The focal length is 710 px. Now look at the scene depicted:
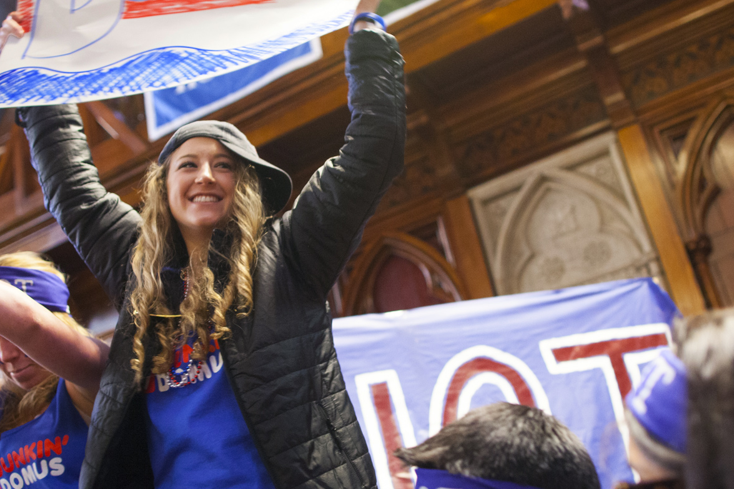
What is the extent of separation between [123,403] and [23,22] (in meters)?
1.08

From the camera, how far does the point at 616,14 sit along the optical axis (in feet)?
13.2

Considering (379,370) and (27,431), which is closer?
(27,431)

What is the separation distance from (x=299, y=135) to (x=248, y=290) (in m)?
3.24

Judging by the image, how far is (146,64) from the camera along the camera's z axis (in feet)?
5.31

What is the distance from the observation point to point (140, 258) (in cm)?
143

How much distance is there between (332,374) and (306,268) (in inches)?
8.4

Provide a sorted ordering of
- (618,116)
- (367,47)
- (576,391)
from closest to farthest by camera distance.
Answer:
1. (367,47)
2. (576,391)
3. (618,116)

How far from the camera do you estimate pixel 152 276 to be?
54.4 inches

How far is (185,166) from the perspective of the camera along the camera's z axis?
1.48 meters

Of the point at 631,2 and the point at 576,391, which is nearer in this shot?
the point at 576,391

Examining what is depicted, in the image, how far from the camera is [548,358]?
264cm

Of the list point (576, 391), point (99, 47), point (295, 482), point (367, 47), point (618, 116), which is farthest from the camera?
point (618, 116)

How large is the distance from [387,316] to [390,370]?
0.74 feet

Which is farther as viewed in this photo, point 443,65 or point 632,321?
point 443,65

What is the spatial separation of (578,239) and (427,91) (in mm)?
1249

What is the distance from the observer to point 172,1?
1.77m

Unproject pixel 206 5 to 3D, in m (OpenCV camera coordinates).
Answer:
(-0.38, -0.56, 1.72)

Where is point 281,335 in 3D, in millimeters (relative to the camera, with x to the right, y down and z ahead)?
(-152, 162, 1265)

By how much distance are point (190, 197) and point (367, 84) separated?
42 centimetres

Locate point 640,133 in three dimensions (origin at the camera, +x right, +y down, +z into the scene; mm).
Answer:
(1491, -600, 3890)

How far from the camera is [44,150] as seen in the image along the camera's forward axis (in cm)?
160

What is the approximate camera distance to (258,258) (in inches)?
53.9
